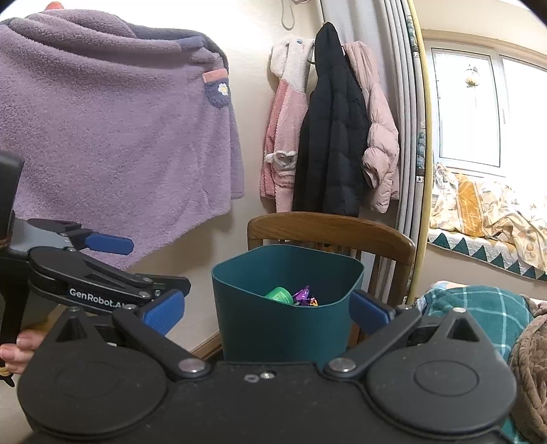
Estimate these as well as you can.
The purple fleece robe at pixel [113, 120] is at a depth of 48.8 centimetres.
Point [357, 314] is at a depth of 11.7 centimetres.
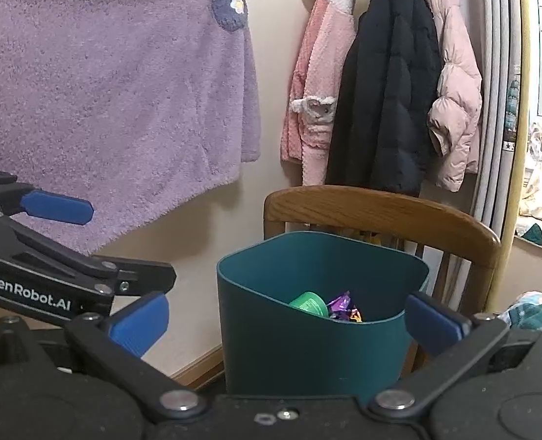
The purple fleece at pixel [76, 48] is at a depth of 50.4 centimetres.
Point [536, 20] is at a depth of 134.6 centimetres.
